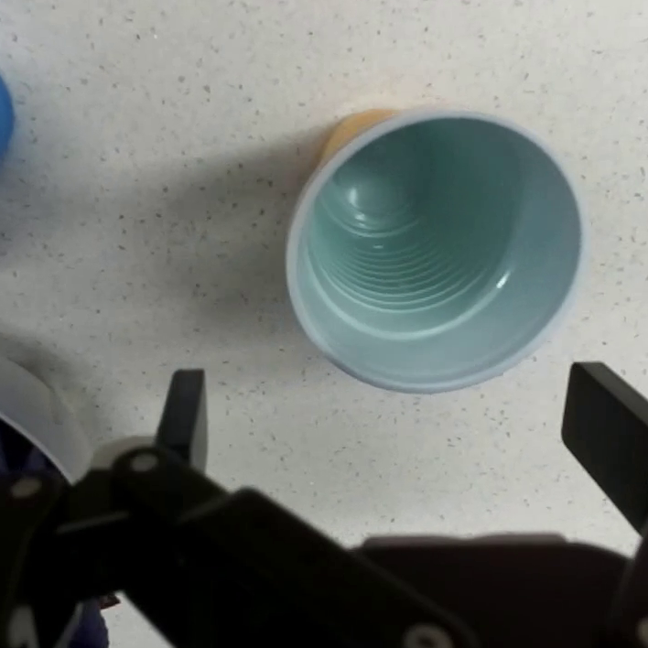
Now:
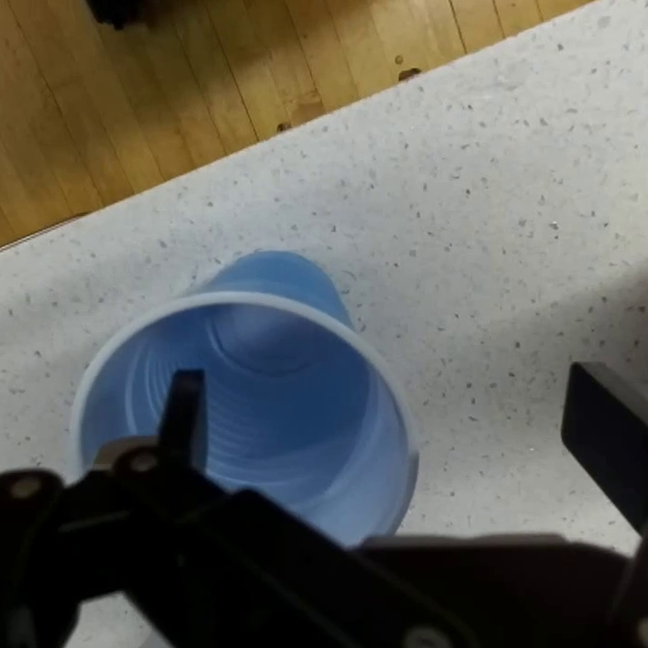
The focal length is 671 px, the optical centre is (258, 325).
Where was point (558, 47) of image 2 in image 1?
out of view
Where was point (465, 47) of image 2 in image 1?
out of view
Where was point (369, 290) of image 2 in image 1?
[42, 106]
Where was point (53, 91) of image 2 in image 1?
out of view
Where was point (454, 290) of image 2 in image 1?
[117, 126]
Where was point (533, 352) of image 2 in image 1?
[177, 200]
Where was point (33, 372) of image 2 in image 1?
out of view
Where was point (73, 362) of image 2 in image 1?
out of view
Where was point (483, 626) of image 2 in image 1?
on the gripper
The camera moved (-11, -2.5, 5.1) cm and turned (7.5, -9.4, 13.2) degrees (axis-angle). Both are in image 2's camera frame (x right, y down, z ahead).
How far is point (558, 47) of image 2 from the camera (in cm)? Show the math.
Same point in image 1: out of view, so can't triangulate
Depth ≈ 24.9 cm
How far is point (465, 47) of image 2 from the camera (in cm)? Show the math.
Same point in image 1: out of view, so can't triangulate
Depth ≈ 105.3 cm
